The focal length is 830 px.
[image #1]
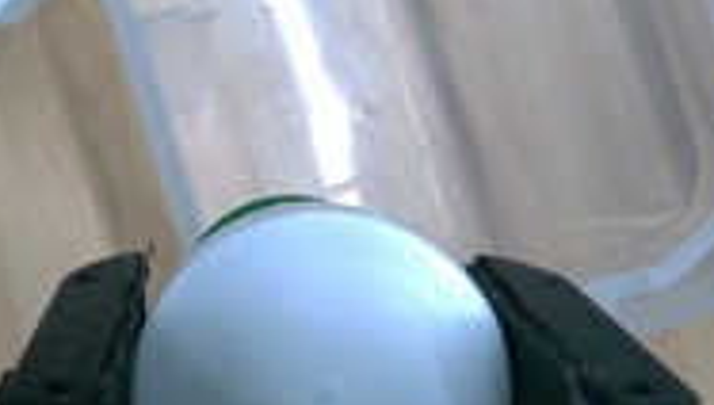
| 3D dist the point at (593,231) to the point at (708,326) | 53 millimeters |
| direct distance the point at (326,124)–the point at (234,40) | 42 millimeters |
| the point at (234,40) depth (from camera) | 285 millimeters |
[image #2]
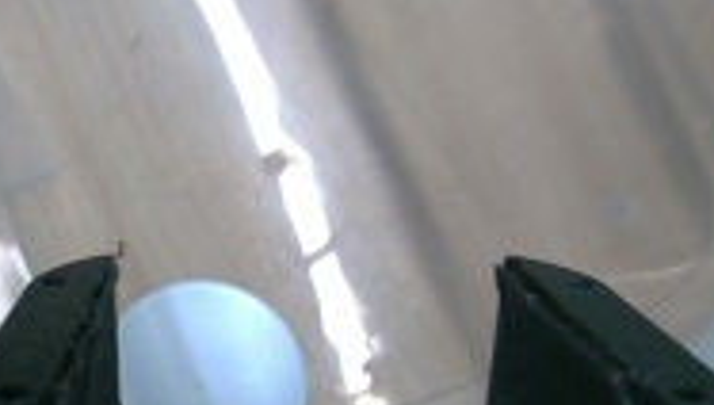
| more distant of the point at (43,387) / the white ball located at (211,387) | The white ball located at (211,387) |
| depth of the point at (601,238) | 230 millimeters |
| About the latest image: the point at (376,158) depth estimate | 223 millimeters |
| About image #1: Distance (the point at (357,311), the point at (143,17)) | 221 millimeters |
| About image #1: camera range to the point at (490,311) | 91 millimeters |
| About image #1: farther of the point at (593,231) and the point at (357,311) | The point at (593,231) |
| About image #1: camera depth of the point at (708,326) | 308 millimeters |
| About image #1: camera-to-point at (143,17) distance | 279 millimeters |
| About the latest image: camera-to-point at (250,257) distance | 211 millimeters |
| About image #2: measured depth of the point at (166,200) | 211 millimeters |
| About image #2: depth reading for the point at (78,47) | 215 millimeters |
